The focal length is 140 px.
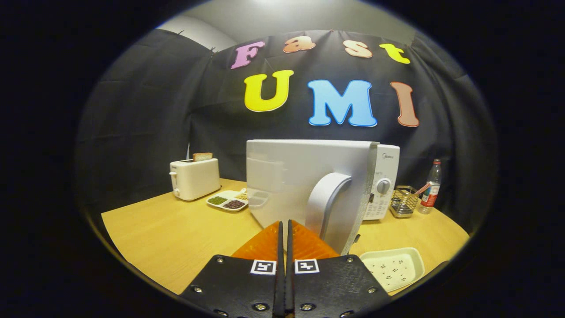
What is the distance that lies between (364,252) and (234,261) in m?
0.28

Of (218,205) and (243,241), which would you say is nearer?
(243,241)

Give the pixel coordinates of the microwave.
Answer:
(318, 181)

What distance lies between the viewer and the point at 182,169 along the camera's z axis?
1.348 feet

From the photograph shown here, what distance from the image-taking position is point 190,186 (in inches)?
17.26

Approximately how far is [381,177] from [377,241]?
0.18 metres

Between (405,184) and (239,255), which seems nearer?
(239,255)

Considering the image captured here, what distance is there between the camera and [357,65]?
0.55m

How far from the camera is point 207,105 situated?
795 mm

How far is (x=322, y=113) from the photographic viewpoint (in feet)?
2.10

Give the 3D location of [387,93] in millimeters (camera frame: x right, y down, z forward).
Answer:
(528, -428, 527)

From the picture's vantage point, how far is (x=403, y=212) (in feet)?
1.04

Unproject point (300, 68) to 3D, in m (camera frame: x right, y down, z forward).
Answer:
(0.079, -0.622, 0.643)

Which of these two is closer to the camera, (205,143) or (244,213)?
(244,213)

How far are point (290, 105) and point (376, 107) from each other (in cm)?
44.1

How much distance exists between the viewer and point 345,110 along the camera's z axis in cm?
60.8

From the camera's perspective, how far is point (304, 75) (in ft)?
2.11

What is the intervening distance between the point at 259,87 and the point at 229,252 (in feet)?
2.83
